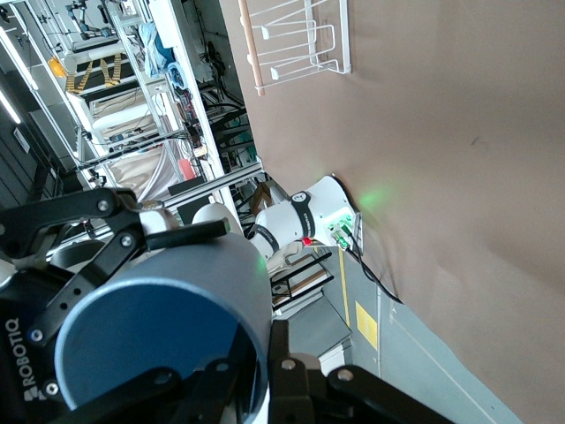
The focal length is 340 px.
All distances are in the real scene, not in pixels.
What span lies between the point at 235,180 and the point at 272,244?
83.9 centimetres

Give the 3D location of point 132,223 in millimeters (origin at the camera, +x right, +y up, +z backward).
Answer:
(-90, -6, -203)

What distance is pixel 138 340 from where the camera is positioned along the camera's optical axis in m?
0.17

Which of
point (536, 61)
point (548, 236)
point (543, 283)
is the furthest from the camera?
point (543, 283)

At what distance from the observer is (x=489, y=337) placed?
0.64 m

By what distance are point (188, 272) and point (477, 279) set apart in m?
0.62

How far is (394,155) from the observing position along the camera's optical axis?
68.7 centimetres

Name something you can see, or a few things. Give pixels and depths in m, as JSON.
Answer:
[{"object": "cup", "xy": [151, 328], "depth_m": 0.176}]

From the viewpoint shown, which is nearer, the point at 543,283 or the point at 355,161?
the point at 543,283

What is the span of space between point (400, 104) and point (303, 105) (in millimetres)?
402

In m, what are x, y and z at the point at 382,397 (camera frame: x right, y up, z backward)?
(0.028, -0.053, -0.097)

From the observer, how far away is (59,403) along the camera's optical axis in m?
0.20

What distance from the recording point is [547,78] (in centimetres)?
38.3

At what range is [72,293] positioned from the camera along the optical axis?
193 millimetres

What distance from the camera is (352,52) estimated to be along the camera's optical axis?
676mm

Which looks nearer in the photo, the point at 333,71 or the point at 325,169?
the point at 333,71

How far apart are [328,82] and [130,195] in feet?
2.23

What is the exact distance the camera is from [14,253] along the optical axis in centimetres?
19.8
